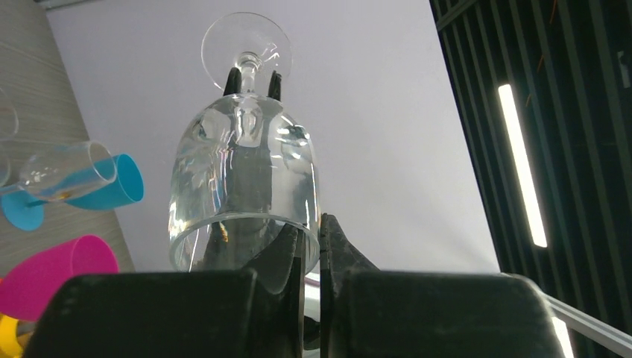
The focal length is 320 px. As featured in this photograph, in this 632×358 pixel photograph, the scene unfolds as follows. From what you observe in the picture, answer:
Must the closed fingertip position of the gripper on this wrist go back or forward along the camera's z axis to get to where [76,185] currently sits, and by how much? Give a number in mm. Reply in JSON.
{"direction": "forward", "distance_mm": 242}

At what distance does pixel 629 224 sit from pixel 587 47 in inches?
37.78

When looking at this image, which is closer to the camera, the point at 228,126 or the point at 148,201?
the point at 228,126

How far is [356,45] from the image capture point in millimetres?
846

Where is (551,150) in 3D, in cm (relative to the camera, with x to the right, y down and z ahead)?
(144.8, -18.1, 196.3)

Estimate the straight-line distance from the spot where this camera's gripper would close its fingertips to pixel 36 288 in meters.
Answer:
0.34

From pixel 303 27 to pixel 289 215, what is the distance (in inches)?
31.52

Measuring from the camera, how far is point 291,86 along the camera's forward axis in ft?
2.71

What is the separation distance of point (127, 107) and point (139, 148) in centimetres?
10.3

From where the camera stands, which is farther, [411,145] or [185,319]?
[411,145]

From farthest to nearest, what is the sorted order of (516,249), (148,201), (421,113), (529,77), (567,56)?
(516,249)
(529,77)
(567,56)
(421,113)
(148,201)

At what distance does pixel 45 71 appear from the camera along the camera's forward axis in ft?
2.13

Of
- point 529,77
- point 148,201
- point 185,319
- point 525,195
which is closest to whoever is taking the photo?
point 185,319

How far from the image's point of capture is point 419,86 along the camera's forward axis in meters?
0.87

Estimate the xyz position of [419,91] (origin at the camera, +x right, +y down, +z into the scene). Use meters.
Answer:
(0.283, -0.240, 0.874)

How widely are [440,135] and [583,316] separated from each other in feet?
1.68

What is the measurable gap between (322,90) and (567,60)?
1.75 m

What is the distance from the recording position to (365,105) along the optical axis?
85.6 cm

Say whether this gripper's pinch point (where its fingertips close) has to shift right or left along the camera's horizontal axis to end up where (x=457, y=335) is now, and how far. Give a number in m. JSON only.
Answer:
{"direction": "right", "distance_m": 0.016}

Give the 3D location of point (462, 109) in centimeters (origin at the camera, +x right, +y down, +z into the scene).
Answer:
(120.4, -57.9, 263.5)

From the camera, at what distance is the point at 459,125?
89.3cm

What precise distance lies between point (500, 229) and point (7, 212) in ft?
9.52

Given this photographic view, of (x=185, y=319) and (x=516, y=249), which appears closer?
(x=185, y=319)

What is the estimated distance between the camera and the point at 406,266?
891mm

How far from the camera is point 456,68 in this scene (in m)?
2.60

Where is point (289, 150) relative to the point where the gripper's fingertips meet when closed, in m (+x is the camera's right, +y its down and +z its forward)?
(-0.009, -0.032, 0.005)

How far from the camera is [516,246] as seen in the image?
248.6cm
